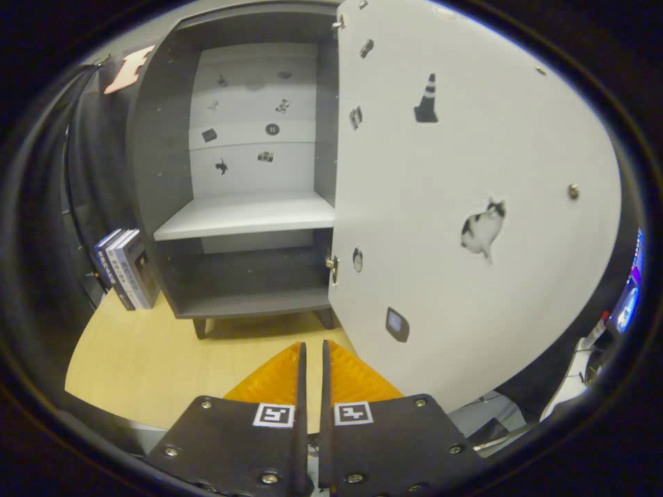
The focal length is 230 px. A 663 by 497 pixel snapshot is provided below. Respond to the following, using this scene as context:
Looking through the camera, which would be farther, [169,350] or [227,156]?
[227,156]

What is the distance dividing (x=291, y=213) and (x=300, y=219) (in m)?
0.038

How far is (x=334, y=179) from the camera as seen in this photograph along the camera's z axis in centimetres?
43.7

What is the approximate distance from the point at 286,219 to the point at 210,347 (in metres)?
0.383

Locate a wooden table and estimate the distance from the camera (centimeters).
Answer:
(146, 359), 32.9 centimeters

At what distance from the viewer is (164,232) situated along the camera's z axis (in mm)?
313

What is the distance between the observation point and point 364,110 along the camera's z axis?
242mm

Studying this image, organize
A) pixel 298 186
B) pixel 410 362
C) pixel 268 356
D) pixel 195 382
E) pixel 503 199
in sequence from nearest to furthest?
pixel 503 199 < pixel 410 362 < pixel 195 382 < pixel 268 356 < pixel 298 186

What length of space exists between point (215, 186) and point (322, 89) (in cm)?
42.1

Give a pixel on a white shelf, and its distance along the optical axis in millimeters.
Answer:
[246,215], 403 millimeters

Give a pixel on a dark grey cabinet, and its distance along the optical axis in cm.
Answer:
(159, 172), 32.0 cm

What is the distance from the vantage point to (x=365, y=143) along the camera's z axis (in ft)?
0.859

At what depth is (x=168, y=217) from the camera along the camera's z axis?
0.376 m

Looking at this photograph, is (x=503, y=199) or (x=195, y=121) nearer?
(x=503, y=199)

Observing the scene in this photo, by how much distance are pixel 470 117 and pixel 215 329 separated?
25.26 inches

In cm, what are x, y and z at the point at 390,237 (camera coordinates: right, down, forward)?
(6.6, -1.5, 24.6)

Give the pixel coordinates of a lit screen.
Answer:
(629, 297)

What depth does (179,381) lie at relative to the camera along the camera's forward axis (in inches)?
12.30

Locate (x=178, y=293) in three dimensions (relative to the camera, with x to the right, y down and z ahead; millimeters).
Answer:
(-321, 105, 390)

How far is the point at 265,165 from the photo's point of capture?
0.581m

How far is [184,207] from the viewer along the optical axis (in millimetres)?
464
